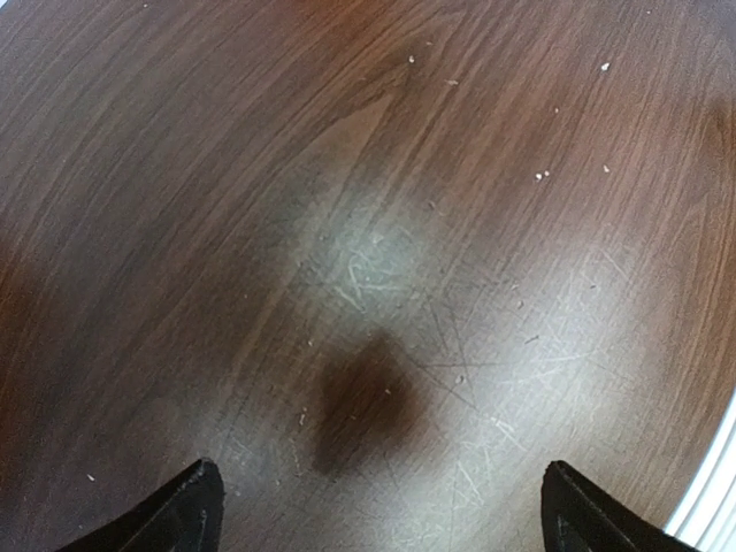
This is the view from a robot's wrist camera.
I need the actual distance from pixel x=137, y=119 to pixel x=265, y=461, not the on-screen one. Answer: approx. 19.2 centimetres
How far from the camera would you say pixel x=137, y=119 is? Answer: approx. 17.3 centimetres
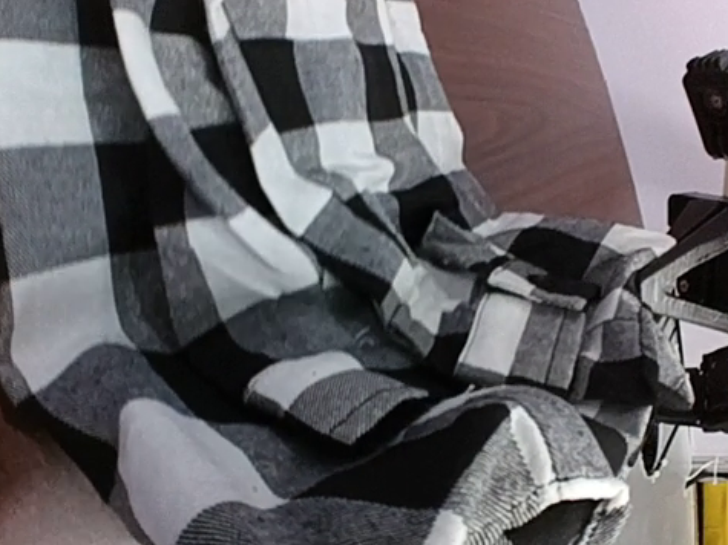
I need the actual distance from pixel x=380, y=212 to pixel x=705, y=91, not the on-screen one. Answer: approx. 16.9 centimetres
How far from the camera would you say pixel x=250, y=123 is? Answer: approx. 17.8 centimetres
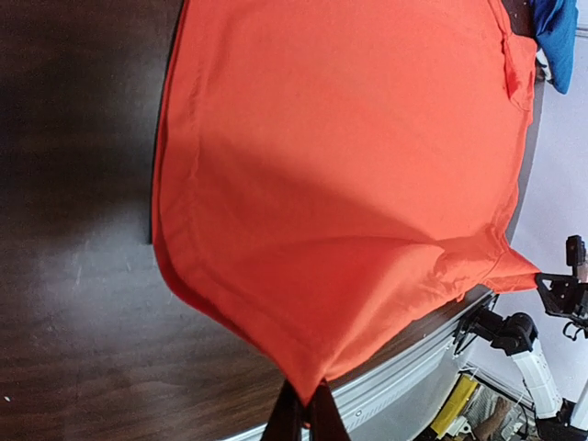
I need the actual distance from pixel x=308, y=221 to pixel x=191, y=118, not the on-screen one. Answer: approx. 9.3 centimetres
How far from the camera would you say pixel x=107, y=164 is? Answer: approx. 11.4 centimetres
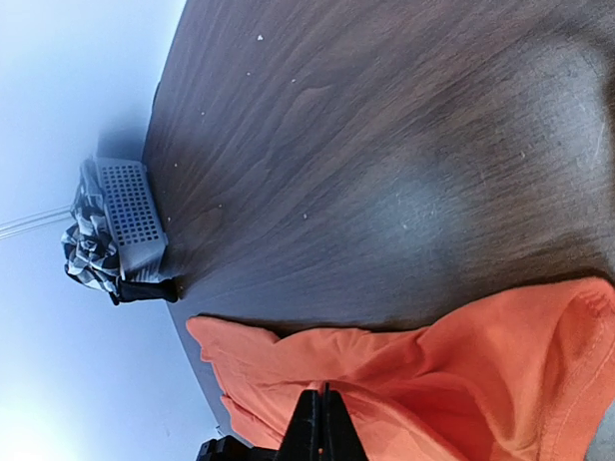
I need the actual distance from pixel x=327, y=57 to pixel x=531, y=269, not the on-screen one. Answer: approx. 15.1 centimetres
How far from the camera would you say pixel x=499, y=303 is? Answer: approx. 12.2 centimetres
